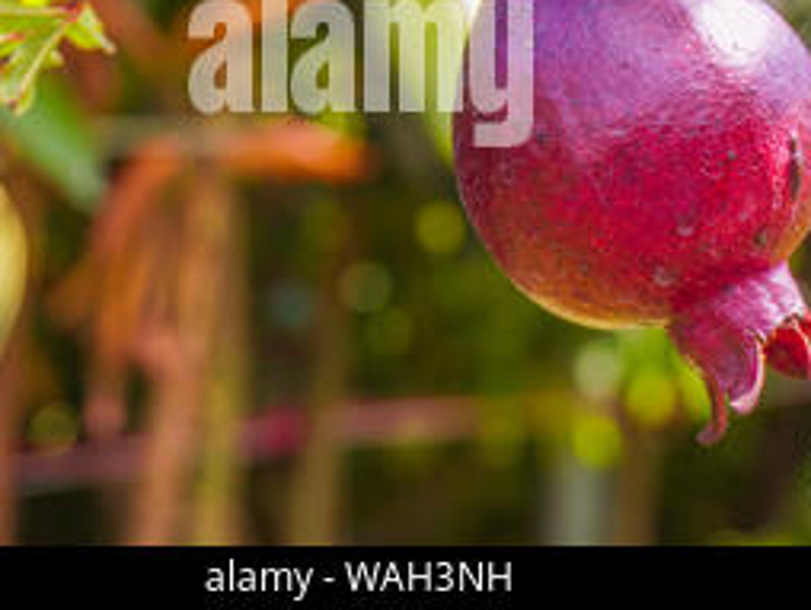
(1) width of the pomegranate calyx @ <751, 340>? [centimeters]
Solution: 2.2
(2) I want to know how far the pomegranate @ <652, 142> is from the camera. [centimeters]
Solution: 40.7
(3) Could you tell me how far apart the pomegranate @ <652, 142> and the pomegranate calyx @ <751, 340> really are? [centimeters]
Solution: 4.0
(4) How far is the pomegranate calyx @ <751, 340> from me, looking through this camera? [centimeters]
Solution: 40.8
